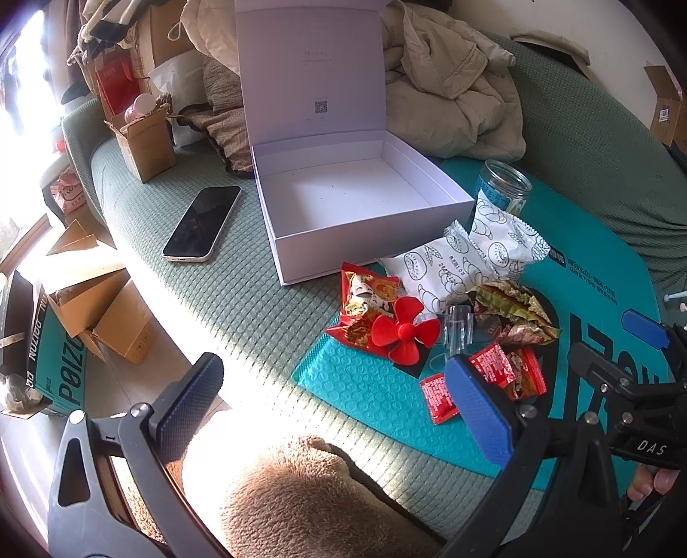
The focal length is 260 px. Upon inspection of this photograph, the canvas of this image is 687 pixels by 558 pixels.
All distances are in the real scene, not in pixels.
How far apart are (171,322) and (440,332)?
28.3 centimetres

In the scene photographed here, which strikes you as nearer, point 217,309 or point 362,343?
point 362,343

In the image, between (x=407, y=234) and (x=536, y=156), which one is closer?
(x=407, y=234)

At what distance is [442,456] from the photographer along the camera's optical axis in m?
0.152

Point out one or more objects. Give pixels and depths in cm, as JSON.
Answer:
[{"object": "open white gift box", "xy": [344, 202], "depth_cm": 33.6}, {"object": "smartphone", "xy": [202, 223], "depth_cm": 29.8}]

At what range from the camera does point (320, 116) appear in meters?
0.344

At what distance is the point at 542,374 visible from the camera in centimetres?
17.8

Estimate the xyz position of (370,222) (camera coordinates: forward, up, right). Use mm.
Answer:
(231, 47, 31)

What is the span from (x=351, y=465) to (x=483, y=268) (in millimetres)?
201

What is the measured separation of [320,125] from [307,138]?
29 mm

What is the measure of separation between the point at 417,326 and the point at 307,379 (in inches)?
3.70

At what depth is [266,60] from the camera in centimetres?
26.8

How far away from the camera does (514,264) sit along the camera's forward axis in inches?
7.99

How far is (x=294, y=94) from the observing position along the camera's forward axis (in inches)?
12.29

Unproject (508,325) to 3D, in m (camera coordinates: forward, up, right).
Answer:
(0.190, -0.043, 0.149)

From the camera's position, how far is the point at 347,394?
184 mm

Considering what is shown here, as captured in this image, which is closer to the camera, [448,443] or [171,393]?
[171,393]

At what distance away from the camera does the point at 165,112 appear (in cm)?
32.4
